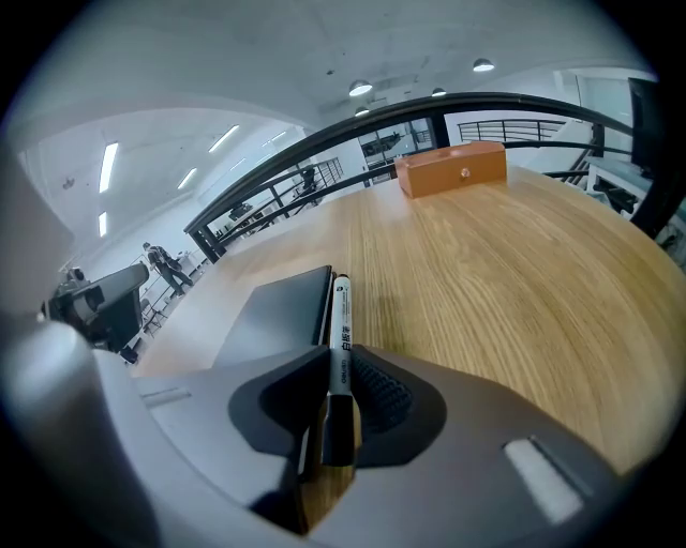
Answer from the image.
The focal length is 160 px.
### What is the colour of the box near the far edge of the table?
Orange-brown

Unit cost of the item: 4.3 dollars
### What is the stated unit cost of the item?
The stated unit cost of the item is 4.3 dollars.

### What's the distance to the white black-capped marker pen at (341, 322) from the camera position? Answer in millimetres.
Approx. 118 millimetres

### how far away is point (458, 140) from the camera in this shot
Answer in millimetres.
Approx. 3682 millimetres

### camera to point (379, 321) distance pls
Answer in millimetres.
Approx. 142 millimetres

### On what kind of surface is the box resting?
The box is resting on a table with a light wood-grain surface.

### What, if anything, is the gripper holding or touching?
The gripper is holding a white marker pen with a black cap between its jaws.

